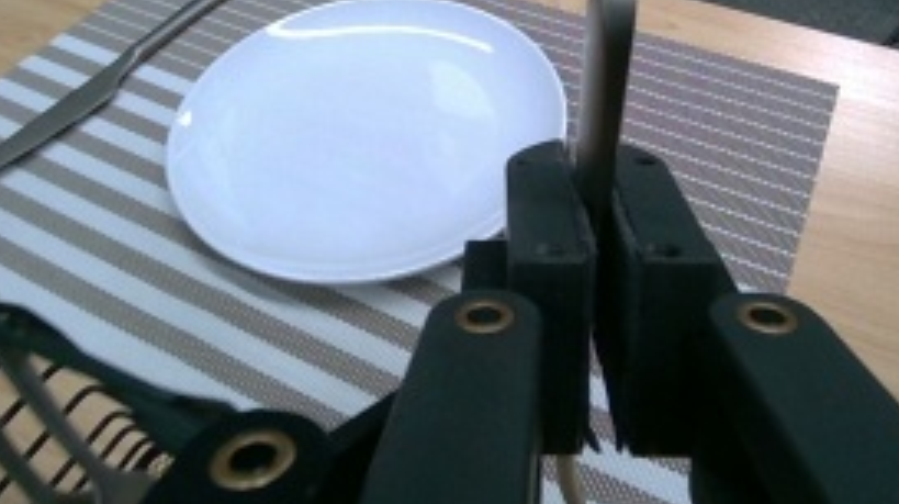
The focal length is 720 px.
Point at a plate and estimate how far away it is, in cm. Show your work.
Pixel: (354, 123)
Opposite edges: (169, 140), (548, 140)
Size in the image = 548 - 169 = 379 px
Actual size ~ 19.1 cm
Depth = focal length * actual size / size in the image = 720 * 19.1 / 379 = 36.3 cm
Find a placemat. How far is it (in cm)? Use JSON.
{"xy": [232, 334], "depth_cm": 30.6}
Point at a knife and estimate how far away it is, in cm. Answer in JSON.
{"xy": [97, 90], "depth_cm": 40.6}
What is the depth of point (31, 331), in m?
0.172
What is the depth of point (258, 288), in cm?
32.1
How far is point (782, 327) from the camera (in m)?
0.069
